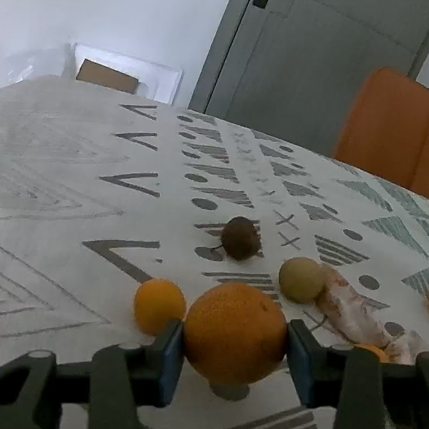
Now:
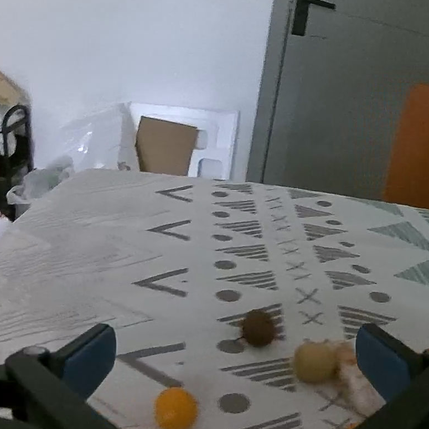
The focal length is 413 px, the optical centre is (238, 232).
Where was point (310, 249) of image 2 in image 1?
[279, 182]
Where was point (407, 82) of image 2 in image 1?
[355, 74]
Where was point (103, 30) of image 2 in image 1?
out of view
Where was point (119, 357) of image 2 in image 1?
[87, 245]
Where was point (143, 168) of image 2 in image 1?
hidden
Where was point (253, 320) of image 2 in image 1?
[237, 226]
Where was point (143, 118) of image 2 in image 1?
[86, 61]
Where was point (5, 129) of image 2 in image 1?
out of view
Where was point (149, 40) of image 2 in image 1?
out of view
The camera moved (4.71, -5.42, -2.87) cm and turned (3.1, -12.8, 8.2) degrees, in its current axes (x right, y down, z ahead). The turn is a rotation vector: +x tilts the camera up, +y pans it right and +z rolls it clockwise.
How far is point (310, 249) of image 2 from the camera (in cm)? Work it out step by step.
Same point in image 1: (279, 182)
Lens distortion: small
Corrected for the turn = (279, 182) rotated by (-3.1, 12.8, -8.2) degrees = (369, 190)
Parallax in x = 369 − 310 = 59 px
Pixels from centre = 369 − 238 = 131 px
Depth = (focal length × move right − pixels from centre × move ahead) ÷ parallax = (413 × 4.71 − 131 × (-2.87)) ÷ 59 = (1945.23 − (-375.97)) ÷ 59 = 2321.2 ÷ 59 = 39.3 cm
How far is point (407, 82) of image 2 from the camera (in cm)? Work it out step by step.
Same point in image 1: (355, 74)
Lens distortion: too large to triangulate
Estimated depth ≈ 159.0 cm
